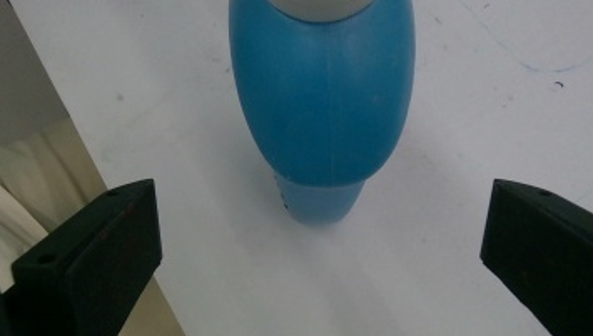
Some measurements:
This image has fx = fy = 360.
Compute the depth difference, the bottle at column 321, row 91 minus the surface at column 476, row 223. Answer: approximately -155 millimeters
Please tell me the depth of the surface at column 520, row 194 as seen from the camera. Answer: approximately 85 millimeters
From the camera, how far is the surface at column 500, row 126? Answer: approximately 264 millimeters
